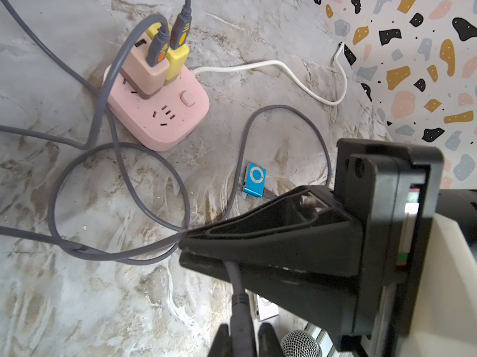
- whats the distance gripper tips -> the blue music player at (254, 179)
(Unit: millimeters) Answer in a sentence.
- The gap between the jaw tips and the blue music player at (254, 179) is about 263 millimeters.
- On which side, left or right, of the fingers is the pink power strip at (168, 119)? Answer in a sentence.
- To reach the pink power strip at (168, 119), the hand has to go left.
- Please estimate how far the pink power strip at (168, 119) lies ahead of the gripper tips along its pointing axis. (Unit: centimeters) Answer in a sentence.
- Along the gripper's pointing direction, the pink power strip at (168, 119) lies ahead of the fingertips by 22.8 centimeters.
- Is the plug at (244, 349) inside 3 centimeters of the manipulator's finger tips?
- Yes.
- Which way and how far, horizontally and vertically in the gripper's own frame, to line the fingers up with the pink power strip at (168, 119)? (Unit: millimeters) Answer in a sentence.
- The in-plane displacement from the gripper axis to the pink power strip at (168, 119) amounts to 84 millimeters left and 25 millimeters up.
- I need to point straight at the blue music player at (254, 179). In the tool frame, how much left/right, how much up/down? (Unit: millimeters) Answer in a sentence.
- The sideways and vertical offset from the gripper's axis to the blue music player at (254, 179) is 14 millimeters right and 57 millimeters down.
